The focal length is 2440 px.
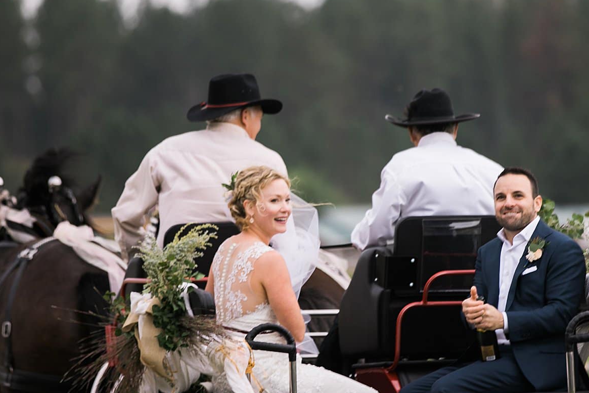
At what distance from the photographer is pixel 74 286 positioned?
12972mm

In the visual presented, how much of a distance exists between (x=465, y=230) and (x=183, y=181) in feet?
6.05

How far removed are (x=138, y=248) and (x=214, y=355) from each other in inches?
93.4

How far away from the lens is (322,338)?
11714 millimetres

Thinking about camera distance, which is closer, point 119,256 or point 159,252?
point 159,252

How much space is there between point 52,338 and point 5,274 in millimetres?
986

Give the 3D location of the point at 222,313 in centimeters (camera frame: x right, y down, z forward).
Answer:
(-29, 47, 978)

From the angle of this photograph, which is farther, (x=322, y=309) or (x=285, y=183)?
(x=322, y=309)

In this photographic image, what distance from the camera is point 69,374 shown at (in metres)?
12.5

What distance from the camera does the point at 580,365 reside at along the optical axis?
30.7ft

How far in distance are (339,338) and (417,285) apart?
565 millimetres

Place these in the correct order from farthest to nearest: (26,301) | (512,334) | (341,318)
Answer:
(26,301)
(341,318)
(512,334)

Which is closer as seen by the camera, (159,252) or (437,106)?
(159,252)

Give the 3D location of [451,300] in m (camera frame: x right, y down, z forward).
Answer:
(0.68, 0.45, 10.56)

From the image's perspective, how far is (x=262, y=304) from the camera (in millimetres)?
9646

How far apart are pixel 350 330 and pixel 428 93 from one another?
1982 mm

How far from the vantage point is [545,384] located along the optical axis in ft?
30.3

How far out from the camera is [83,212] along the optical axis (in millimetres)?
14688

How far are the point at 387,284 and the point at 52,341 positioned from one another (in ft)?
9.76

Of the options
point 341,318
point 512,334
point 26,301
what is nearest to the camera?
point 512,334

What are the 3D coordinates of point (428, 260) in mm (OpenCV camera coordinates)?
(580, 275, 10517)

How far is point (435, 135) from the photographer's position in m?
12.2

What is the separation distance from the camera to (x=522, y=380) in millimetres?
9304
